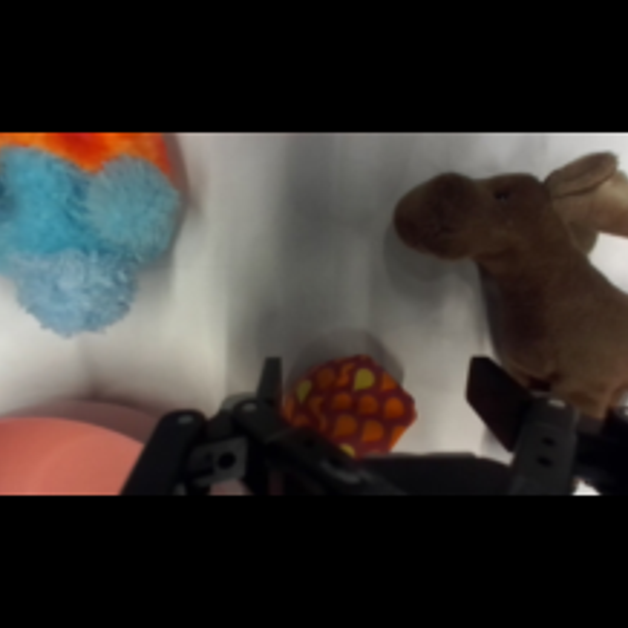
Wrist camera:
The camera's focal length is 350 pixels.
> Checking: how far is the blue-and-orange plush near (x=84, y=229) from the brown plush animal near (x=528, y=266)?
The 3D distance between the blue-and-orange plush near (x=84, y=229) and the brown plush animal near (x=528, y=266) comes to 194 mm.
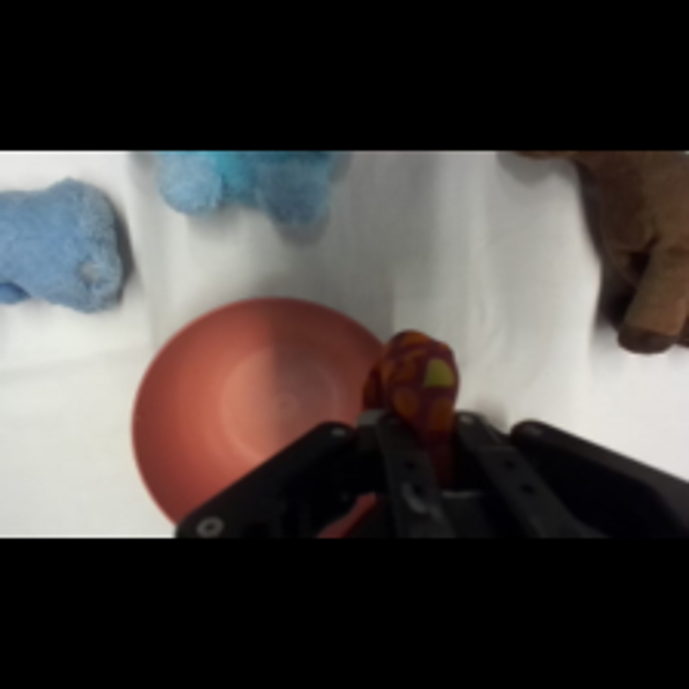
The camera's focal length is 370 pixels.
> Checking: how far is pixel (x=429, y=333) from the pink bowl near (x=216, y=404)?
The 3D distance between pixel (x=429, y=333) and the pink bowl near (x=216, y=404) comes to 170 mm.
